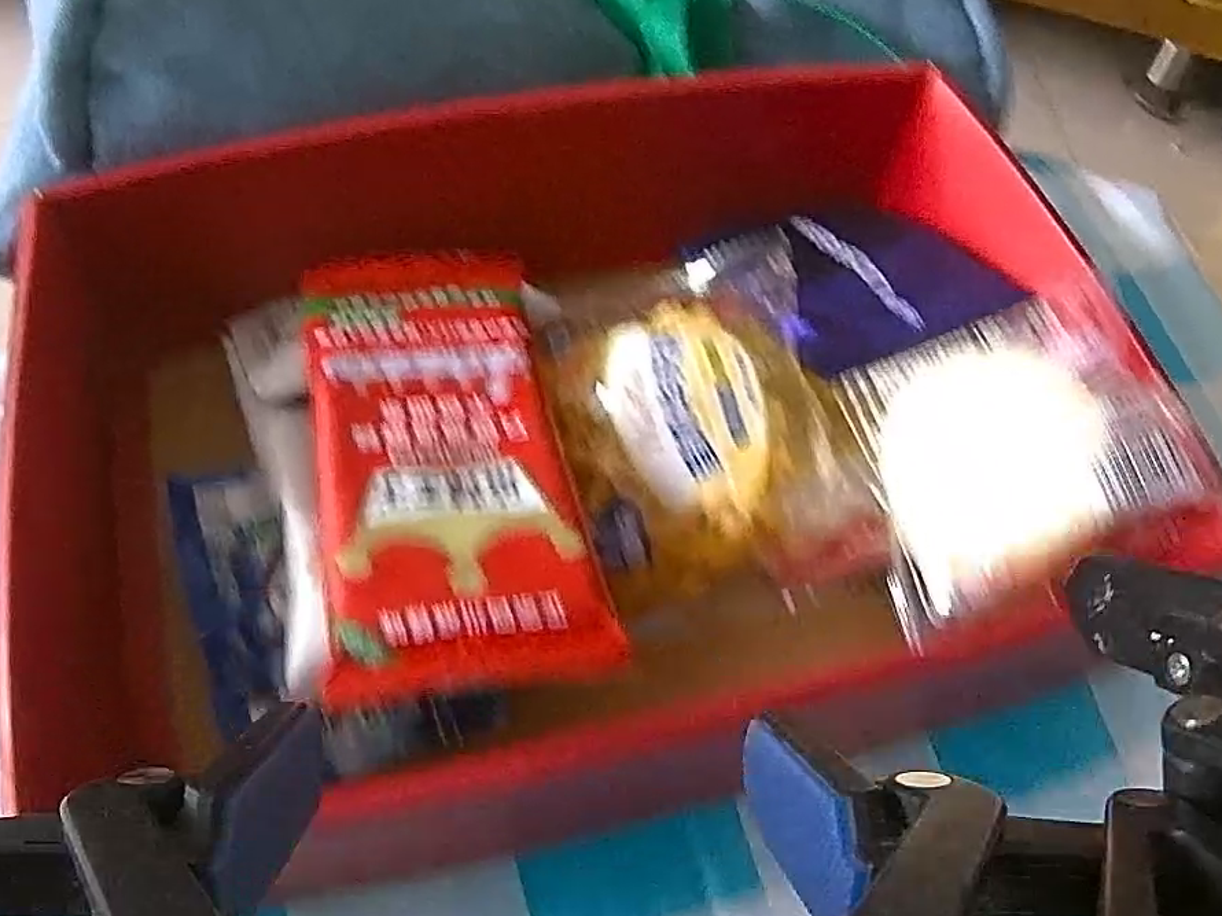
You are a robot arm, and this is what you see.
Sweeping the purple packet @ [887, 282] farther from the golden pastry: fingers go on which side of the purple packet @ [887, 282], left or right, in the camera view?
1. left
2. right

1. left

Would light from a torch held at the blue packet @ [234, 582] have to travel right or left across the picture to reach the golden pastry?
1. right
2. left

1. right

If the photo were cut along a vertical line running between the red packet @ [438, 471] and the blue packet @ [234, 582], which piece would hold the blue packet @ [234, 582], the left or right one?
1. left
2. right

1. left

